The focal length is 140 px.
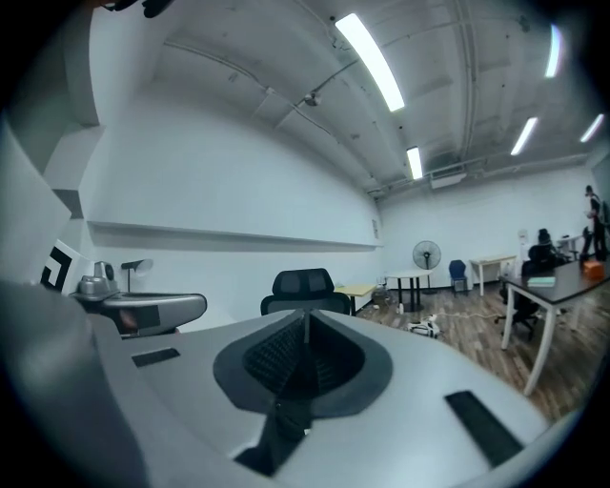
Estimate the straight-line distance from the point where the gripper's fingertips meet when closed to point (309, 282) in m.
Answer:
0.747

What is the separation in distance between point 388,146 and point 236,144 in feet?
8.419

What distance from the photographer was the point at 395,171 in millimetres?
2903

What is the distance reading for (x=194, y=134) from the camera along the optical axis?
3.157ft

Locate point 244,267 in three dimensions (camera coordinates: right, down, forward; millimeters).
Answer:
(-590, 248, 1283)

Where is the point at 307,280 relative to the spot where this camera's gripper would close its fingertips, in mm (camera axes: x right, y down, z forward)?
(10, 182, 727)

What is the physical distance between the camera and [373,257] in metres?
3.222

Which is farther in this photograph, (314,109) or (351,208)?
(351,208)

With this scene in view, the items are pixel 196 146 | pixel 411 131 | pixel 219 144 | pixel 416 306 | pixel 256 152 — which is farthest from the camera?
pixel 416 306

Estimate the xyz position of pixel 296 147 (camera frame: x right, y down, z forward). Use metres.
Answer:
(-0.149, -1.394, 1.908)

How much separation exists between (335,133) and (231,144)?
156.9 centimetres

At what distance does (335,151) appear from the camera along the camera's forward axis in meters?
2.208

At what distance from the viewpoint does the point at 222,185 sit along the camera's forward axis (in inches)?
44.93

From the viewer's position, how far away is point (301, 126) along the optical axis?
5.643 ft

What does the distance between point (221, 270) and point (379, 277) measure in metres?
3.508

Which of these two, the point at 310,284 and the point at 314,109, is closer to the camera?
the point at 310,284

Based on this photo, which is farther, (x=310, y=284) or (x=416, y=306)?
(x=416, y=306)

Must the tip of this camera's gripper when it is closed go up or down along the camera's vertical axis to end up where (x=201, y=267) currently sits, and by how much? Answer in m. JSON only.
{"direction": "down", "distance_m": 0.164}

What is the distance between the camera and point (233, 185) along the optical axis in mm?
1216

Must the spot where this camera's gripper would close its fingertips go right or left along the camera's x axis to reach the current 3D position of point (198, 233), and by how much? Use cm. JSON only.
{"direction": "left", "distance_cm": 91.0}

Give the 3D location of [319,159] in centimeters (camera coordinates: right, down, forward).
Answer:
(21.8, -139.0, 225.2)

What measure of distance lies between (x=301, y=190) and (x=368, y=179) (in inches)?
79.18

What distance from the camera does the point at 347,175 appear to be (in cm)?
287.1

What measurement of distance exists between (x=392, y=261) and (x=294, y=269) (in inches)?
121.44

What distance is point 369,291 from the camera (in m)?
1.764

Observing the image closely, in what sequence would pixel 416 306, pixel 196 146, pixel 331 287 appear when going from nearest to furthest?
pixel 331 287
pixel 196 146
pixel 416 306

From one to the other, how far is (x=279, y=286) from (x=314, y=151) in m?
2.273
